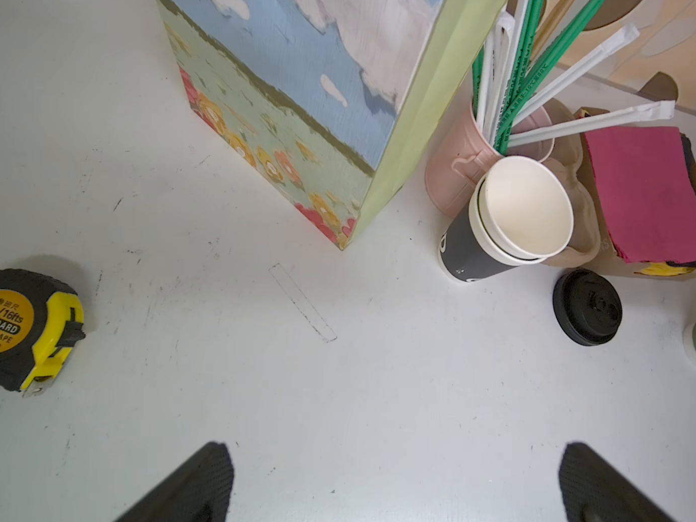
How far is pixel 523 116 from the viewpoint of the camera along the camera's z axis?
0.326 metres

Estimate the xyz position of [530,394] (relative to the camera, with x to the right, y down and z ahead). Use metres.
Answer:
(0.204, 0.139, 0.345)

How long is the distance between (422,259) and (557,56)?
0.218 metres

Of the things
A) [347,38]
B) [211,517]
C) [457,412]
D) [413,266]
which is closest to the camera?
[211,517]

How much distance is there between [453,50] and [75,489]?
377 mm

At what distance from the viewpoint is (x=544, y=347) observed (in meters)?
0.366

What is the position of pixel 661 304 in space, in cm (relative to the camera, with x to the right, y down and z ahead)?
(44.6, 5.8, 41.6)

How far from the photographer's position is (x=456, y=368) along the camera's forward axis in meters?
0.342

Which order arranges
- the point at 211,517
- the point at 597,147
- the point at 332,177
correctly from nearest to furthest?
the point at 211,517
the point at 332,177
the point at 597,147

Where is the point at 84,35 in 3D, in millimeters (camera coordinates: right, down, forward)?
(-259, -211, 391)

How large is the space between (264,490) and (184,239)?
218 millimetres

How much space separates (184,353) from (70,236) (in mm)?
134

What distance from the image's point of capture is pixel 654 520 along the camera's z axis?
0.182 ft

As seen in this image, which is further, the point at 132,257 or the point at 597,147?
the point at 597,147

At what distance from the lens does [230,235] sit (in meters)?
0.350

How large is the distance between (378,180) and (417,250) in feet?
0.492

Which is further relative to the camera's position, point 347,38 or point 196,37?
point 196,37

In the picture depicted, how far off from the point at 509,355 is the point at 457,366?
0.067 meters

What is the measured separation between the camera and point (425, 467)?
1.009ft

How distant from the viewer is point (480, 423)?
1.075ft

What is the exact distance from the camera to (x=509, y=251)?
10.25 inches

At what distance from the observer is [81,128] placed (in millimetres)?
360
